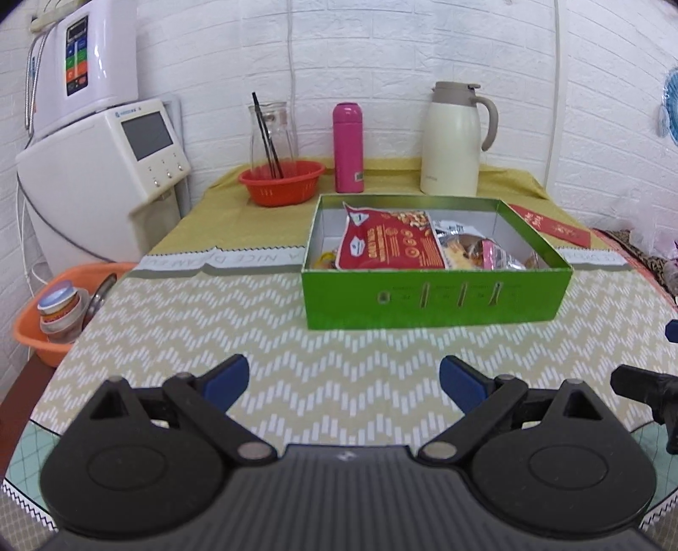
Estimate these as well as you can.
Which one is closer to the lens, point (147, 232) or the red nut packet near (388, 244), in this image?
red nut packet near (388, 244)

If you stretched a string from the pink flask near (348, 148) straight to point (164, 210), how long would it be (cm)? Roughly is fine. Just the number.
46

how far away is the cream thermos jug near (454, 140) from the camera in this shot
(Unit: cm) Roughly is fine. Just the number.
57

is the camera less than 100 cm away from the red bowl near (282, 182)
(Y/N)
Y.

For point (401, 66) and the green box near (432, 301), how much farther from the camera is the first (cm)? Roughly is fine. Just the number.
30

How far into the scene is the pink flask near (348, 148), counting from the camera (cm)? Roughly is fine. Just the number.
61

